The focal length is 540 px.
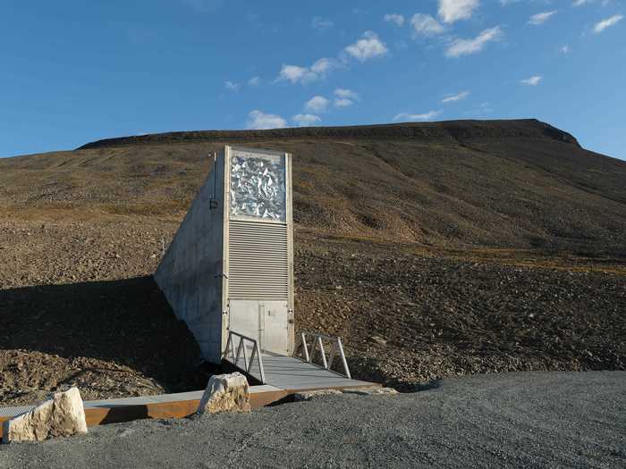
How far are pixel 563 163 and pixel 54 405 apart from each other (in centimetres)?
7716

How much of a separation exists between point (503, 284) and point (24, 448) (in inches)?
703

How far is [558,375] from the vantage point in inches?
470

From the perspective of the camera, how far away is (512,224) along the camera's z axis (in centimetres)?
4612

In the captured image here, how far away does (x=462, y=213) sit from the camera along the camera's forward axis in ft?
159

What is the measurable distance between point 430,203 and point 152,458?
46944 millimetres

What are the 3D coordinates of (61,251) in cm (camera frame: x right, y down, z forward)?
(-1046, 71, 2241)

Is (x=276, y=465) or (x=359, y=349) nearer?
(x=276, y=465)

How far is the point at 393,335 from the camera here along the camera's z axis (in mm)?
15836

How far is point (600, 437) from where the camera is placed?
5969 mm

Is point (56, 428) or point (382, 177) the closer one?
point (56, 428)

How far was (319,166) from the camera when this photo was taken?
6269 cm

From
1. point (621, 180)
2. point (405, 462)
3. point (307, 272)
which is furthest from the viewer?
point (621, 180)

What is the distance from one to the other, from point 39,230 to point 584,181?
6011cm

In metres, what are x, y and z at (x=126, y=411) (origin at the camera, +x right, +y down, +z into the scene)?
(-2.61, 2.48, 7.56)

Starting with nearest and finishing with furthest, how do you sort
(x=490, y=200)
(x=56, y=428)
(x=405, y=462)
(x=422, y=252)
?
(x=405, y=462)
(x=56, y=428)
(x=422, y=252)
(x=490, y=200)

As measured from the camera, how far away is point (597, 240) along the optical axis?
136 ft

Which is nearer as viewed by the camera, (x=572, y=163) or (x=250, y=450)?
(x=250, y=450)

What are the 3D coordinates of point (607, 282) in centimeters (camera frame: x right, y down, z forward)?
(1104, 181, 2019)

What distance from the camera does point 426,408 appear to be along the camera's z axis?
24.9ft

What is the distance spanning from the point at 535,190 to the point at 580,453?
56176 millimetres

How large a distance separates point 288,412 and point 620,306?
14.2 metres

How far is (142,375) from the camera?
493 inches
